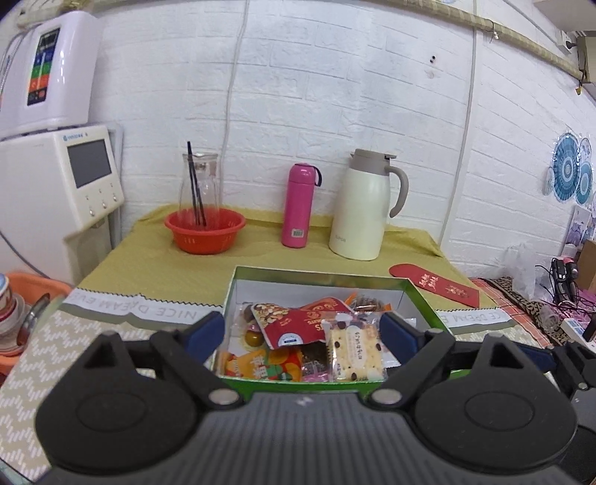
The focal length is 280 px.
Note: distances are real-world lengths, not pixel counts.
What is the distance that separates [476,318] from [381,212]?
1.053ft

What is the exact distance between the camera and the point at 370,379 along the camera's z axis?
25.3 cm

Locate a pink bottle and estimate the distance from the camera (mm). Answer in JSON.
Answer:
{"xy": [298, 205], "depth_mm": 640}

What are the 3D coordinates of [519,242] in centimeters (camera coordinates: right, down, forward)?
(85.4, -2.4, 87.8)

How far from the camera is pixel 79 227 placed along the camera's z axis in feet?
1.41

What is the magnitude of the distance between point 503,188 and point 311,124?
2.271ft

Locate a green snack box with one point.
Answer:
(425, 299)

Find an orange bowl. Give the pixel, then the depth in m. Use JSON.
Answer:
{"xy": [205, 235], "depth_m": 0.521}

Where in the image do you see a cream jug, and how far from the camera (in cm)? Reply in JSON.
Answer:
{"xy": [367, 205], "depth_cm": 61.9}

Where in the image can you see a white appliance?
(59, 186)

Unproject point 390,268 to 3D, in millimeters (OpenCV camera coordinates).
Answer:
(197, 48, 640)

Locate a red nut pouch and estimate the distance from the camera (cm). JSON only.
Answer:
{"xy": [298, 323], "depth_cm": 31.9}

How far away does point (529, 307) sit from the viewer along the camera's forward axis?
679 mm

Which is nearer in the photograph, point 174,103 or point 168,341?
point 168,341

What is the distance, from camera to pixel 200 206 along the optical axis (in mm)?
554

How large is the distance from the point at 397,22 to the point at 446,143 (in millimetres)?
382

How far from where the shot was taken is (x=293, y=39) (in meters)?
0.54

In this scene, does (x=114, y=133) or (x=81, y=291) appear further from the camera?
(x=114, y=133)

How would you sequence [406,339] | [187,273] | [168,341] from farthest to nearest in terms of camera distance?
[187,273] > [406,339] > [168,341]

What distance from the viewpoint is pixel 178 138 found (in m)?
0.60

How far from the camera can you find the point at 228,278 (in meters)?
0.49

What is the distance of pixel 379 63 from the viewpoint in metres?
0.59

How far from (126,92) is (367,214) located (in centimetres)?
70.1
